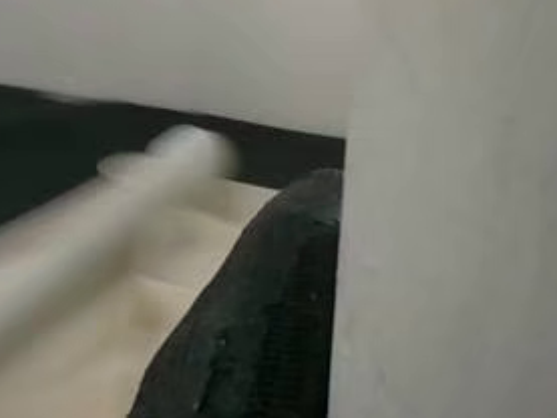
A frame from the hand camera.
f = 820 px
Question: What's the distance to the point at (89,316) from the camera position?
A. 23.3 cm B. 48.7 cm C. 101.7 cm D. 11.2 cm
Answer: B.

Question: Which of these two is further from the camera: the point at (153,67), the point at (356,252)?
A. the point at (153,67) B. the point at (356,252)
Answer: A.

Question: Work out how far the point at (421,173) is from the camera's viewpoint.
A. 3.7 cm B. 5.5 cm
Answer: B.

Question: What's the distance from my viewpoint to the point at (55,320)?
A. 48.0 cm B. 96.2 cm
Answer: A.

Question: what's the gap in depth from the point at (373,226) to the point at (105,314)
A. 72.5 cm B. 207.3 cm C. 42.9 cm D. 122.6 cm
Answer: C.

